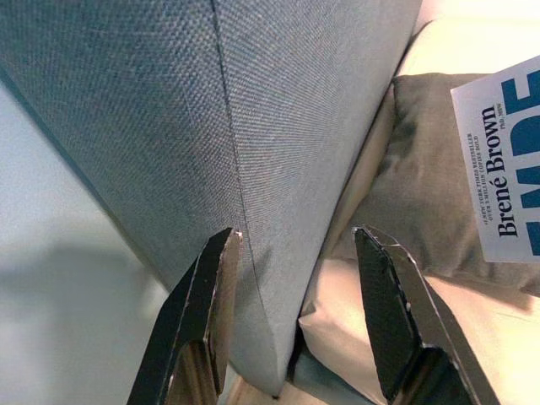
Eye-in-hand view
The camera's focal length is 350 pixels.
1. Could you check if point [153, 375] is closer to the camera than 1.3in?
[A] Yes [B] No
[B] No
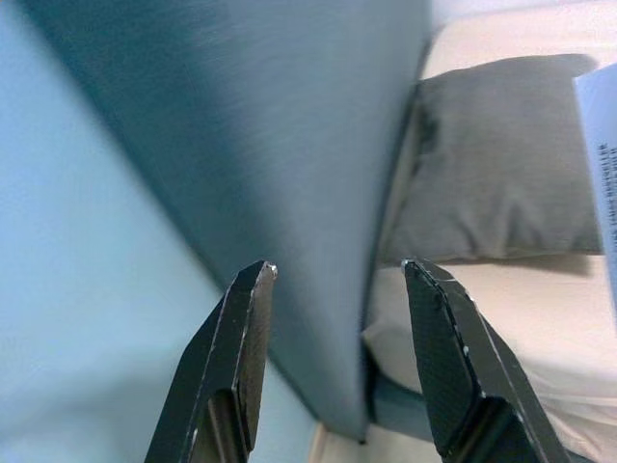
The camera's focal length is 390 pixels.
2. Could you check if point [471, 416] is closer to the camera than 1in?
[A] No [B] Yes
[A] No
